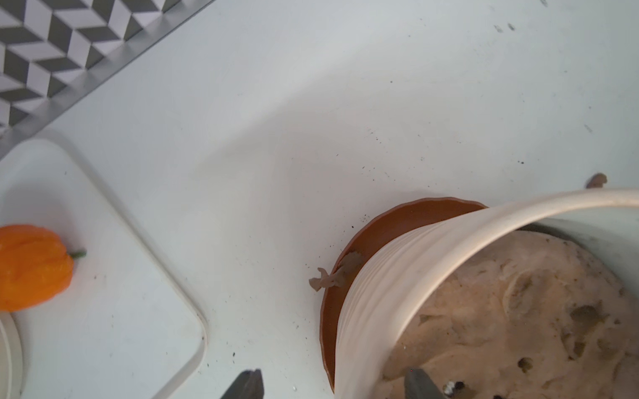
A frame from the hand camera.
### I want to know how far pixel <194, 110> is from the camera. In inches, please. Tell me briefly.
Close to 10.6 inches.

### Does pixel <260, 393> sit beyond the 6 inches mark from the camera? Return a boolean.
False

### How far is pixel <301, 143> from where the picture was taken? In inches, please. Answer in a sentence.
I'd estimate 10.4 inches.

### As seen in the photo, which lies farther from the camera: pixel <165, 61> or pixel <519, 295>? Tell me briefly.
Pixel <165, 61>.

